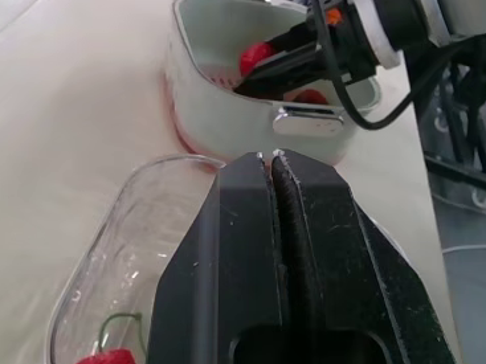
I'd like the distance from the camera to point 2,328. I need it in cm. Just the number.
25
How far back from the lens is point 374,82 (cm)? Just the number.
36
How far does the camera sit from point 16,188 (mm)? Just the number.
316
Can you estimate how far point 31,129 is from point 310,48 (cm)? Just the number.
20
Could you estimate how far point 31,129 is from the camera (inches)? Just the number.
14
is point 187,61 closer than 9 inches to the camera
no
